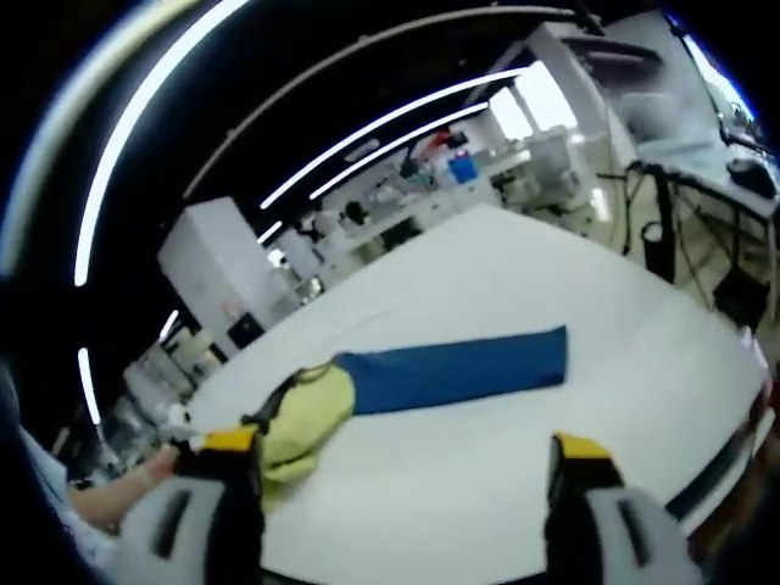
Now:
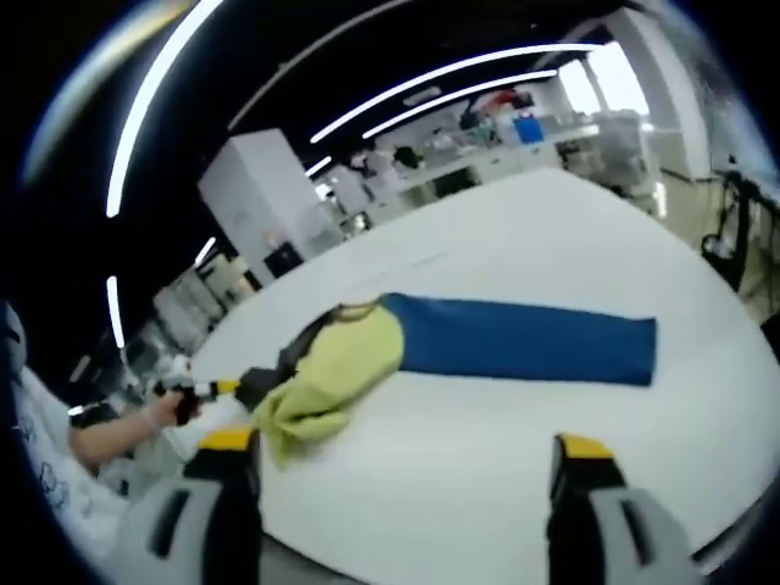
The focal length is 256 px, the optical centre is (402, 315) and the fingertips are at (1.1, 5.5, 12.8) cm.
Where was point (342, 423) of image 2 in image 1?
[312, 466]
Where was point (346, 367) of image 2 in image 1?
[310, 420]
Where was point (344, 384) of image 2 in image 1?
[309, 434]
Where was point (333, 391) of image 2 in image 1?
[301, 441]
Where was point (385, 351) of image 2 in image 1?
[340, 402]
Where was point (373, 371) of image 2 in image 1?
[332, 420]
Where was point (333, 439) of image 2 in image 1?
[306, 480]
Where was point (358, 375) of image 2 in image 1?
[320, 426]
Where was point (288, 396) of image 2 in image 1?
[266, 449]
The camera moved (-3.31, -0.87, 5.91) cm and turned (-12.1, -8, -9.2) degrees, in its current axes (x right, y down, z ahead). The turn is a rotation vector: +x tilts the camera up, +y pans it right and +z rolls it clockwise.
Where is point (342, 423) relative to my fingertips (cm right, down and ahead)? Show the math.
Match in image 1: (312, 466)
Lens distortion: too large to triangulate
Depth by eye ≈ 29.2 cm
Right of the camera ≈ -7.4 cm
Down from the camera ≈ 13.4 cm
From the fingertips = (right, down, depth) − fingertips = (-7.4, 13.4, 29.2) − (1.1, 5.5, 12.8) = (-8.5, 7.9, 16.4) cm
If I closed now, would that point be between the fingertips? no
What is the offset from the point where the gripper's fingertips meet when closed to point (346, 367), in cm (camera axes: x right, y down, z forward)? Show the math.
Match in image 1: (310, 420)
Lens distortion: too large to triangulate
Depth by eye ≈ 37.8 cm
Right of the camera ≈ -8.4 cm
Down from the camera ≈ 7.9 cm
From the fingertips = (right, down, depth) − fingertips = (-8.4, 7.9, 37.8) − (1.1, 5.5, 12.8) = (-9.5, 2.4, 25.0) cm
If I closed now, would that point be between the fingertips? no
